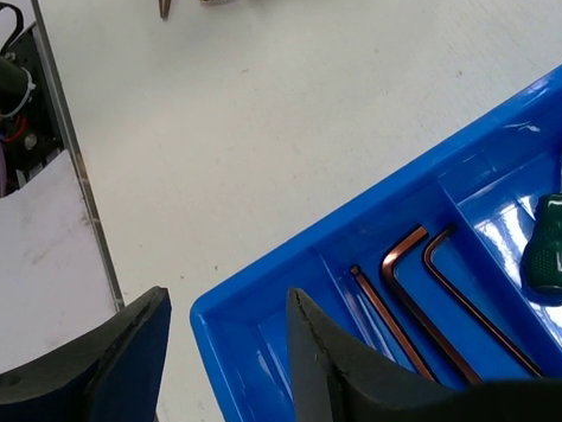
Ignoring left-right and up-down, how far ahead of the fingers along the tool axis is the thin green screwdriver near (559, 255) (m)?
0.077 meters.
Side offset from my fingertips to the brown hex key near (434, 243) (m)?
Right 0.131 meters.
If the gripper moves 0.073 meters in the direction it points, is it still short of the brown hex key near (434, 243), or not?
Yes.
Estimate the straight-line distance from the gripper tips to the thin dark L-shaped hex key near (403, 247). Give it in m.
0.201 meters.
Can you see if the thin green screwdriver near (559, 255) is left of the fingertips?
No.
